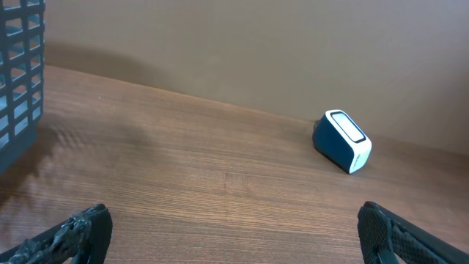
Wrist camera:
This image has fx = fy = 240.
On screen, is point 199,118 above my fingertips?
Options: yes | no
yes
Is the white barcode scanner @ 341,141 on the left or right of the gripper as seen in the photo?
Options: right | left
right
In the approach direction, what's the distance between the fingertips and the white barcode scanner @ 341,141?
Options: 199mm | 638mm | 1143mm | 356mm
356mm
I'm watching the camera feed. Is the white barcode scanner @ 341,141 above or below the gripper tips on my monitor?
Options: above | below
above
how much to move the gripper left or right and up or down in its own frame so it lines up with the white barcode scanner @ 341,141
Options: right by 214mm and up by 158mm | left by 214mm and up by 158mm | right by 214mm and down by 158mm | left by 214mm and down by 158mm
right by 214mm and down by 158mm
